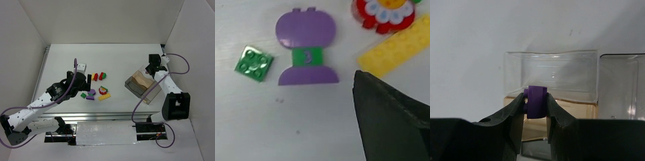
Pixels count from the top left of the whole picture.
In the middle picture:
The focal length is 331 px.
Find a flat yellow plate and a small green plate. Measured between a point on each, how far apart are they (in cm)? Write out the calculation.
Flat yellow plate: at (400, 44), depth ≈ 36.2 cm
Small green plate: at (254, 63), depth ≈ 35.7 cm
Difference across the image ≈ 16.1 cm
Depth difference = 36.2 - 35.7 = 0.5 cm
Straight-line distance = √(difference across the image² + depth difference²) = √(16.1² + 0.5²) = 16.1 cm
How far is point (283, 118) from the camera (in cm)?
37.0
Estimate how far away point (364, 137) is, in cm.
13.1
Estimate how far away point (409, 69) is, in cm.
36.8
